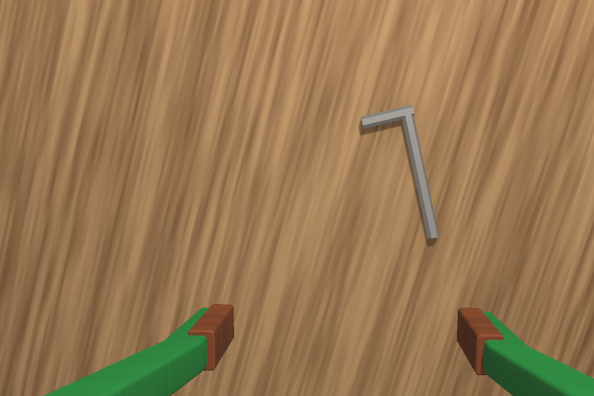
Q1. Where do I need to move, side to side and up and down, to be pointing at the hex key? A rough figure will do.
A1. right 2 inches; up 2 inches

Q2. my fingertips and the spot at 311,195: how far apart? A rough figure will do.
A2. 5 inches

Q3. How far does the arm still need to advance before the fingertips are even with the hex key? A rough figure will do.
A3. 5 inches

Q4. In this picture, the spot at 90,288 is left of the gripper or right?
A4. left

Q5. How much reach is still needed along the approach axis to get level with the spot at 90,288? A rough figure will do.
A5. 5 inches

